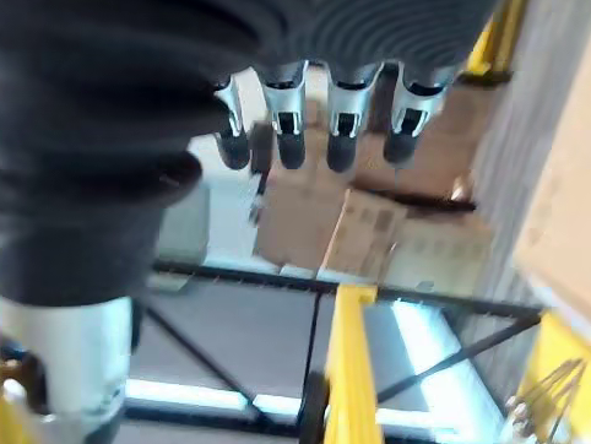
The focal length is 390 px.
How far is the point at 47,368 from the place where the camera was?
0.113 m

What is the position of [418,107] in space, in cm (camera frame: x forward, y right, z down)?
(17.5, 5.5, -5.1)

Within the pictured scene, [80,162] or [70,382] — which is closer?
[80,162]

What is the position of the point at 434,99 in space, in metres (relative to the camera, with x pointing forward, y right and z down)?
(0.169, 0.059, -0.052)

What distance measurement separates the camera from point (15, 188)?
0.062 m

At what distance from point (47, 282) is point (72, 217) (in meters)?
0.019

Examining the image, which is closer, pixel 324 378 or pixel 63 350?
pixel 63 350

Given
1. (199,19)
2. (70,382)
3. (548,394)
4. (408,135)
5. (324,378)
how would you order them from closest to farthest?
(199,19) < (70,382) < (408,135) < (324,378) < (548,394)

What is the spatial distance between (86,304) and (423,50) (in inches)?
4.02

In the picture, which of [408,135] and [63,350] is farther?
[408,135]

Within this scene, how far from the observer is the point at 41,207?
6.5cm

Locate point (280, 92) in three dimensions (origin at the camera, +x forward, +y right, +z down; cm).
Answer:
(19.2, -0.7, -6.2)

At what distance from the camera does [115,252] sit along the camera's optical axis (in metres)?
0.079

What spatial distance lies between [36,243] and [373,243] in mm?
1422

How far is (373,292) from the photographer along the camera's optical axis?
31.93 inches

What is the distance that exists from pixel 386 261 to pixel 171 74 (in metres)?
1.452

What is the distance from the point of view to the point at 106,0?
0.051m

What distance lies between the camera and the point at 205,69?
65 mm

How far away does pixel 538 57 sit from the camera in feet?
4.718

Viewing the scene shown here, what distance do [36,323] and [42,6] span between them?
0.217ft

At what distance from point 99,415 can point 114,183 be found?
112 mm

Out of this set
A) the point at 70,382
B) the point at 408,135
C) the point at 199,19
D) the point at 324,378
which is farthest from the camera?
the point at 324,378

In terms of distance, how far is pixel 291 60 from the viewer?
0.109 meters
